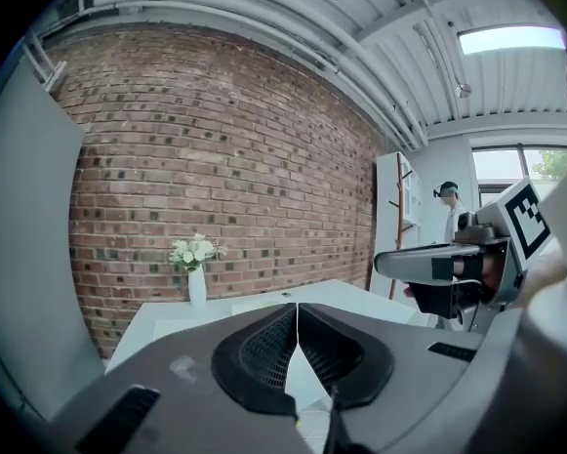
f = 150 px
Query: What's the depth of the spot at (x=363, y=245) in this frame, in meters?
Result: 1.306 m.
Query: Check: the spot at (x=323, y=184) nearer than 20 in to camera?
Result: No.
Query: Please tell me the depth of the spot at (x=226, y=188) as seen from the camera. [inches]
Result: 27.4 in.
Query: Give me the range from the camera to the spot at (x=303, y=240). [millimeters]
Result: 940 mm.
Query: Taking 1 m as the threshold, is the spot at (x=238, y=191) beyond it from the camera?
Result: No.
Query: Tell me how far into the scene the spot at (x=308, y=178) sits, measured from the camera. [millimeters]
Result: 947 mm.
